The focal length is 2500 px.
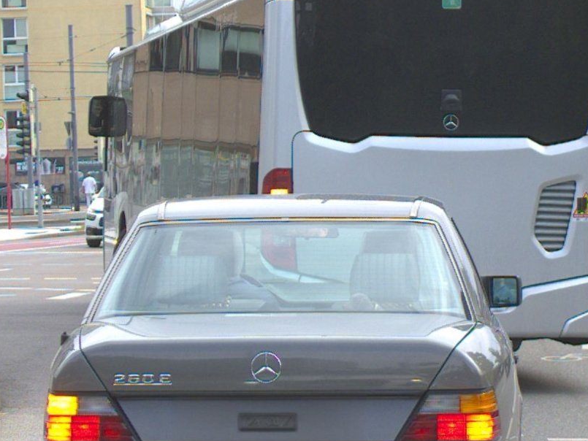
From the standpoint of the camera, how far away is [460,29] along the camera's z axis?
16.7 metres

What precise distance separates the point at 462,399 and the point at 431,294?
1153mm

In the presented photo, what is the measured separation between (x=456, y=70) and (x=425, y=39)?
30cm

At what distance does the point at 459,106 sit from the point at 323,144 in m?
0.94

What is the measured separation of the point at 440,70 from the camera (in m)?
16.7

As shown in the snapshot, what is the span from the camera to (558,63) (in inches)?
661

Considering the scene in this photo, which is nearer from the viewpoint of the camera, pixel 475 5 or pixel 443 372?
pixel 443 372

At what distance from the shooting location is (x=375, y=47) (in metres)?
16.7

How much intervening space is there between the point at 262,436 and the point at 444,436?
57 cm

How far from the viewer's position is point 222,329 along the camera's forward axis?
8.41 m

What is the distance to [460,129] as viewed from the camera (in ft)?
55.1

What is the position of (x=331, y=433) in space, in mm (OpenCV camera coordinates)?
(120, 668, 7892)

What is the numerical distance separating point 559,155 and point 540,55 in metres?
0.68

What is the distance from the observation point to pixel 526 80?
16.8 meters

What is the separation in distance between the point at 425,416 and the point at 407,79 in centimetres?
899

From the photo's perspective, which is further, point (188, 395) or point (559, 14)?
point (559, 14)

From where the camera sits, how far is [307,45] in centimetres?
1660

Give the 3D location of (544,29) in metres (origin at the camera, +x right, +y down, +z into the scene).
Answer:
(1.67, -1.27, 16.74)

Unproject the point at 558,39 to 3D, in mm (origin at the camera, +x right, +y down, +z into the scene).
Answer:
(1775, -1206, 16813)

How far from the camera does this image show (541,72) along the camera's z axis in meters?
16.8
